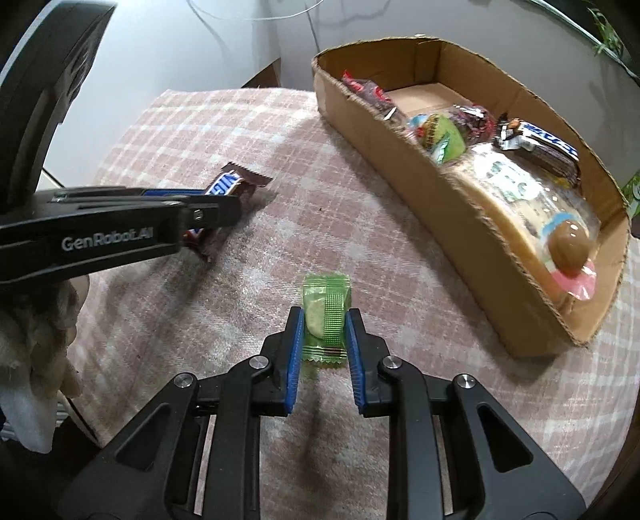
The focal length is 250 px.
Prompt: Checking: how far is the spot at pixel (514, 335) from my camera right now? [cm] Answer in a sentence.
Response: I'd say 10.0 cm.

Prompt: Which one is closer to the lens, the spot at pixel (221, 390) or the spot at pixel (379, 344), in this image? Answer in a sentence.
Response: The spot at pixel (221, 390) sits closer.

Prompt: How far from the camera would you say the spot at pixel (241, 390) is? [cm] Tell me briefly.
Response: Somewhere near 6.2 cm.

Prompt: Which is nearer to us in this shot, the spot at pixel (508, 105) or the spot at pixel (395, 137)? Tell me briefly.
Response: the spot at pixel (395, 137)

